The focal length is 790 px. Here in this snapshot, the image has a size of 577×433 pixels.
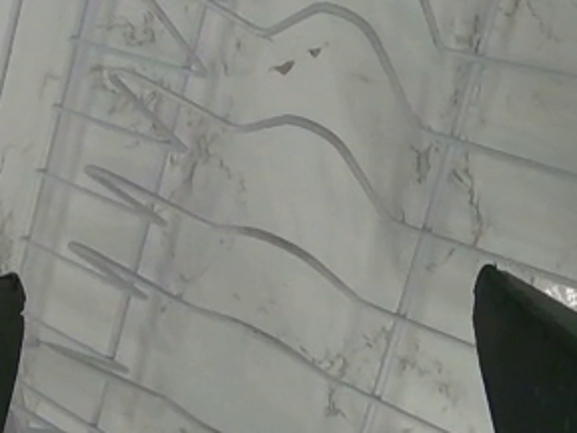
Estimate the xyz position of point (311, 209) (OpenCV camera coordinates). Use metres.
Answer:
(0.009, -0.003, 0.304)

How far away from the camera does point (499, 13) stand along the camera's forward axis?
0.887ft

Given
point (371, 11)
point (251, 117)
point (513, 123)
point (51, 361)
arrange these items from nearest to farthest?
point (513, 123)
point (371, 11)
point (251, 117)
point (51, 361)

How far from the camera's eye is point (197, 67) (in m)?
0.33

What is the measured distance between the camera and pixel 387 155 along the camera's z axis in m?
0.29

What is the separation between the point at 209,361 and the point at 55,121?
0.13 meters

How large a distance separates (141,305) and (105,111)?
0.289 ft

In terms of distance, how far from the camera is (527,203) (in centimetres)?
26.7

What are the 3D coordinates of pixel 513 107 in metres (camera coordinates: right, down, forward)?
(0.076, -0.037, 0.269)

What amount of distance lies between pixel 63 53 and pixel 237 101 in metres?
0.10

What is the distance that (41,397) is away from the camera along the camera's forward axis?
36.2 cm

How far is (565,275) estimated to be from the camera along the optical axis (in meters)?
0.26

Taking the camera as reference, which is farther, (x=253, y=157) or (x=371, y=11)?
(x=253, y=157)

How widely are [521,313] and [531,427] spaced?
0.02 meters

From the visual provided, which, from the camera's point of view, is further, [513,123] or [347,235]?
[347,235]

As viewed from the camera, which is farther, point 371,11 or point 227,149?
point 227,149

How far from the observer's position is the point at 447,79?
279 mm

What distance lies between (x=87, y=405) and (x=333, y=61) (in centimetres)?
19.0

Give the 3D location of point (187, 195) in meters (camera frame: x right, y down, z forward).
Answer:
(-0.043, -0.009, 0.330)

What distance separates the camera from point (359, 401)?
0.30 meters

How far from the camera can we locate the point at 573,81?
25.8cm

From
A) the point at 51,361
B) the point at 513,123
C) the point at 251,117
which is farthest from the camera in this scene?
the point at 51,361

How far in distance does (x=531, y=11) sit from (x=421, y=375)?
0.434 feet
